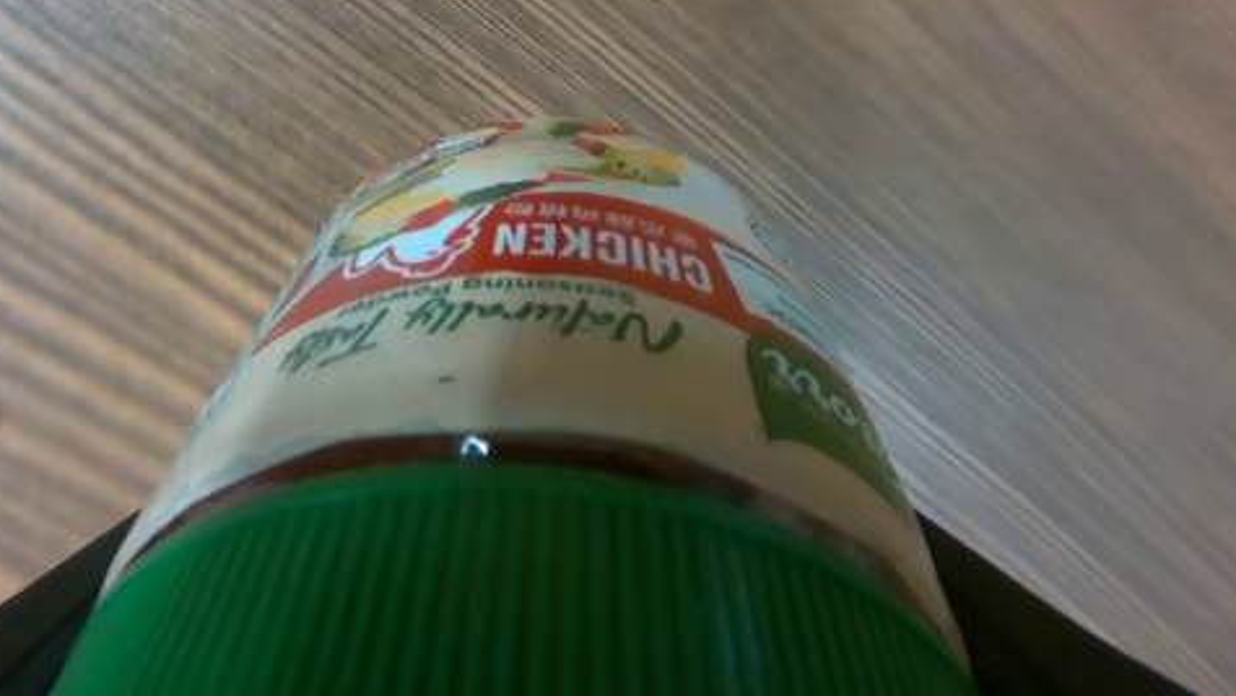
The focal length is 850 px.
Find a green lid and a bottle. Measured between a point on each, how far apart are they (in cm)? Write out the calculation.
Green lid: at (450, 577), depth ≈ 4.9 cm
Bottle: at (536, 486), depth ≈ 5.3 cm
Difference in the image plane ≈ 0.7 cm
Depth difference = 5.3 − 4.9 = 0.4 cm
Distance = √(difference in the image plane² + depth difference²) = √(0.7² + 0.4²) = 0.8 cm
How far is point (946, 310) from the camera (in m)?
0.199
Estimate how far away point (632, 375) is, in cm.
6.1
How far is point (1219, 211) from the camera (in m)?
0.207
